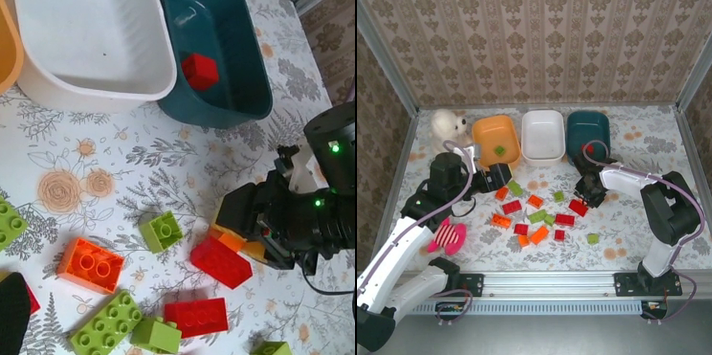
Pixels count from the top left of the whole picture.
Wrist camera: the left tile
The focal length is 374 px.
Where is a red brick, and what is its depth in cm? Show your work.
Pixel: (200, 71)
Edges: (192, 54), (209, 87)
Size in pixels = sqrt((209 - 192)^2 + (87 - 54)^2) = 37 px
True size: about 4.9 cm
Distance from the camera = focal length * true size / size in pixels = 374 * 4.9 / 37 = 49.5 cm
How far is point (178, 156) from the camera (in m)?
0.448
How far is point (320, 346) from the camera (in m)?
0.486
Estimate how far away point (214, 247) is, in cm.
39.3
